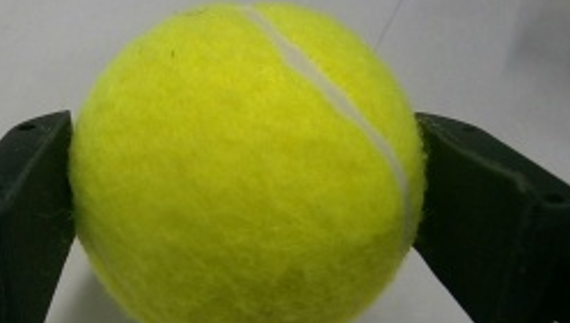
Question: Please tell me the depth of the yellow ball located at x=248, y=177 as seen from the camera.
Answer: 61 mm

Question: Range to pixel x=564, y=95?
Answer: 231 mm

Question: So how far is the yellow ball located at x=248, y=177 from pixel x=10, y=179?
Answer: 40 mm

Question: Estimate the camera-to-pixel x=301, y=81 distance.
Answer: 66 mm

